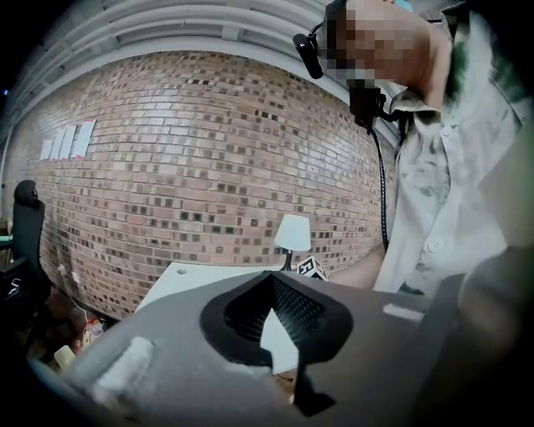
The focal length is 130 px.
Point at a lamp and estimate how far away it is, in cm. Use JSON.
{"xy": [293, 232], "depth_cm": 66.9}
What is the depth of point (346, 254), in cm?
106.2
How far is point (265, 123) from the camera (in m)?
0.737
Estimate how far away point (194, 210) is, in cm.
64.7
